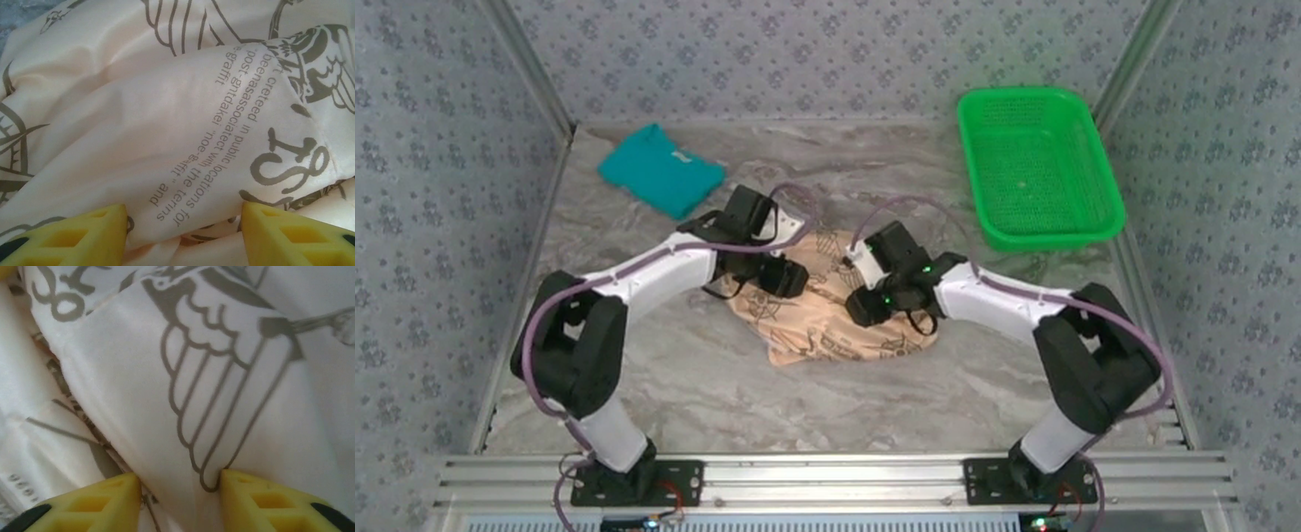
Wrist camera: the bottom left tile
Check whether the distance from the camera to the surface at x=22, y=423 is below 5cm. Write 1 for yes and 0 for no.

0

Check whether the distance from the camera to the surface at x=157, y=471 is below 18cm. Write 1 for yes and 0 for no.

1

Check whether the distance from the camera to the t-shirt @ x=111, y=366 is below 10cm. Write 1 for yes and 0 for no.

1

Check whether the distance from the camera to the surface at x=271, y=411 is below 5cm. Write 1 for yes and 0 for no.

0

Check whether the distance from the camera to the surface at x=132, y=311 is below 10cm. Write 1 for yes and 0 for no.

1

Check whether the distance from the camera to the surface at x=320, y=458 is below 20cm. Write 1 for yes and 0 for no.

1

